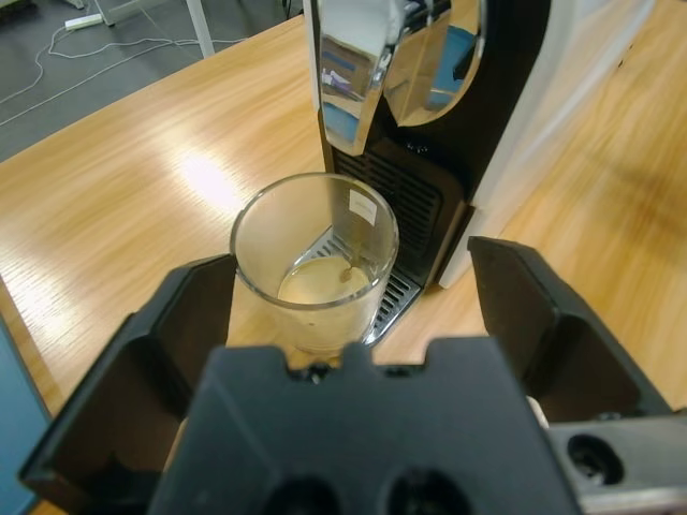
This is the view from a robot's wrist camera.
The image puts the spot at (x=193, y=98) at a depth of 36 cm.
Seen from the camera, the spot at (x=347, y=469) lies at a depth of 4 cm.
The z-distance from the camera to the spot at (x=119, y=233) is 26 cm.
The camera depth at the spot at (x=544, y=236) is 27 cm.
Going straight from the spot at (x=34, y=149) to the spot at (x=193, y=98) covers 17 cm.
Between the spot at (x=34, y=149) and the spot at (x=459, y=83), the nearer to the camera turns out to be the spot at (x=459, y=83).
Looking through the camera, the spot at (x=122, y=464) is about 7 cm away.
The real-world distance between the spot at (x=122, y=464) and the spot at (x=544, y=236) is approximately 30 cm.
